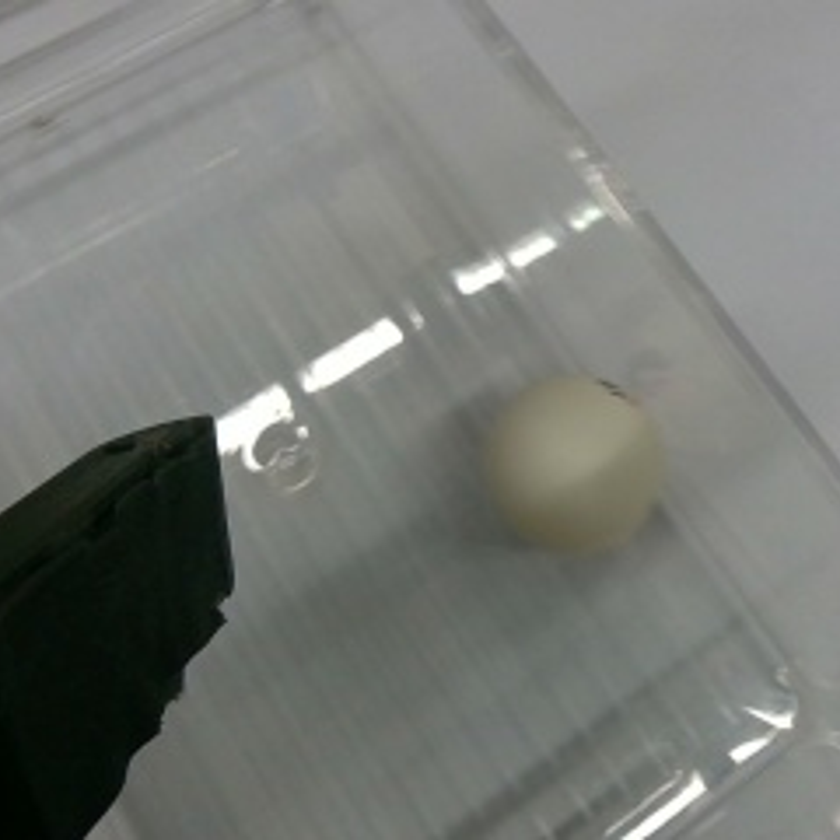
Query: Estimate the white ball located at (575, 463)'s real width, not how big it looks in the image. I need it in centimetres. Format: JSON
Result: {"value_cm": 4.2}
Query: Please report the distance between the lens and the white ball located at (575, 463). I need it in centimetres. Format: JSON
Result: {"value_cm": 17.5}
